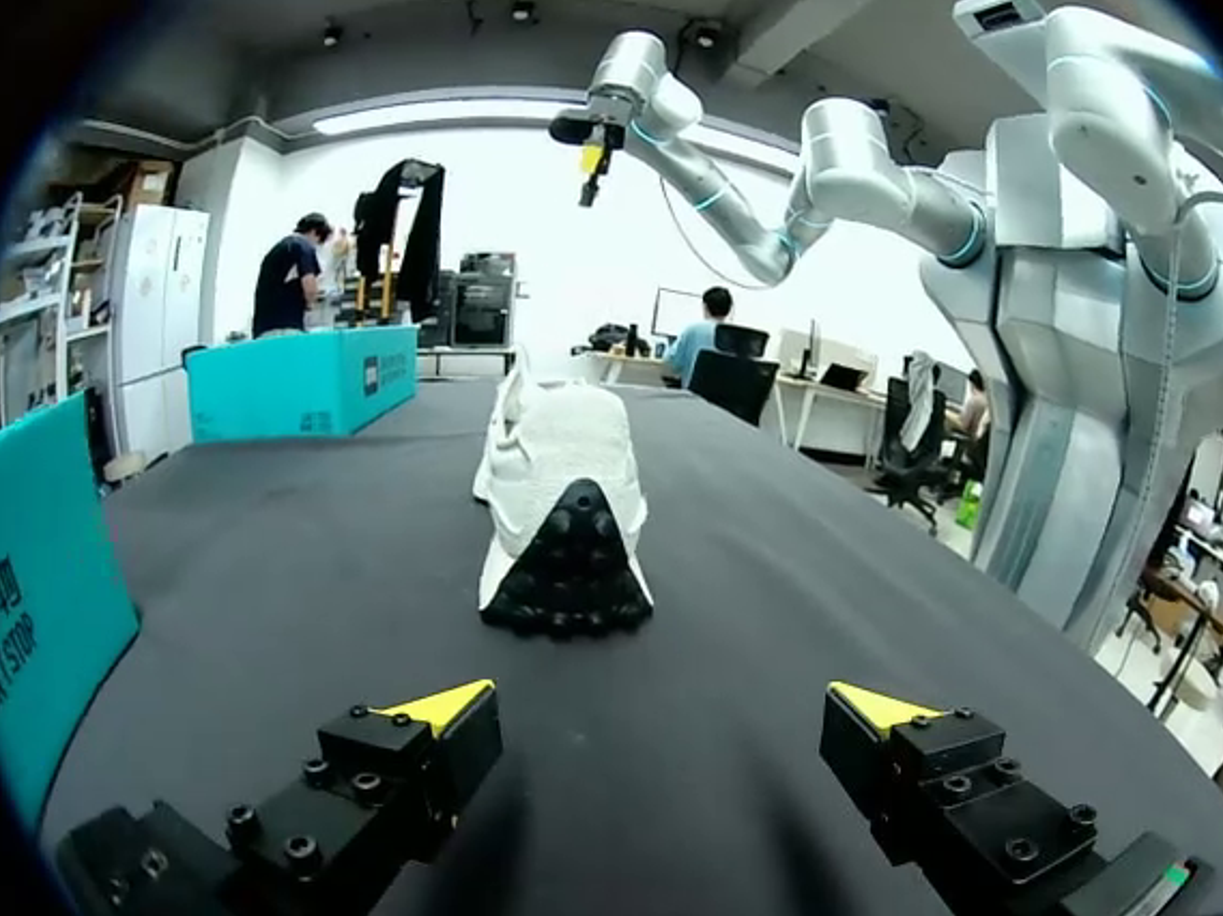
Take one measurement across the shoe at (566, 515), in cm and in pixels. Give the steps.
Actual size ≈ 12.1 cm
Endpoints: (566, 385), (566, 635)
Size in pixels = 635 − 385 = 250 px
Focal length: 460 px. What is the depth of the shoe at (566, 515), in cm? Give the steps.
Depth = focal length × actual size / size in pixels = 460 × 12.1 / 250 = 22.3 cm
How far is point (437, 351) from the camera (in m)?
2.416
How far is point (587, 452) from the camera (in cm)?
20.1
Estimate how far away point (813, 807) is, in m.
0.139
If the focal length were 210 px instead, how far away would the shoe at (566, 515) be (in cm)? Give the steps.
Depth = focal length × actual size / size in pixels = 210 × 12.1 / 250 = 10.2 cm
